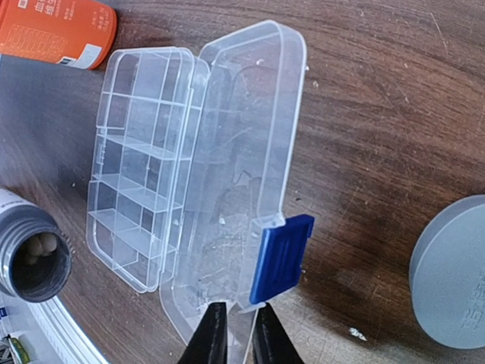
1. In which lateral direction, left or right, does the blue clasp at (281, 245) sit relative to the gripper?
right
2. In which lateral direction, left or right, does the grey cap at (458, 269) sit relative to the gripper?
right
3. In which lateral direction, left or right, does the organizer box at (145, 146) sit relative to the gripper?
left
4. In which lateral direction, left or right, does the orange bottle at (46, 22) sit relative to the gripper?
left
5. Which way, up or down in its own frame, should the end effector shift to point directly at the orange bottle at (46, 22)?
up
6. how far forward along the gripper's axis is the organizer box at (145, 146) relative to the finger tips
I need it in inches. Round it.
3
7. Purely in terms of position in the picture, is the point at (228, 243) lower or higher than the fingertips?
higher
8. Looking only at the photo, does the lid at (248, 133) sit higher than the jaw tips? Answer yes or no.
yes
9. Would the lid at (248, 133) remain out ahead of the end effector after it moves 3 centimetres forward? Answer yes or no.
yes
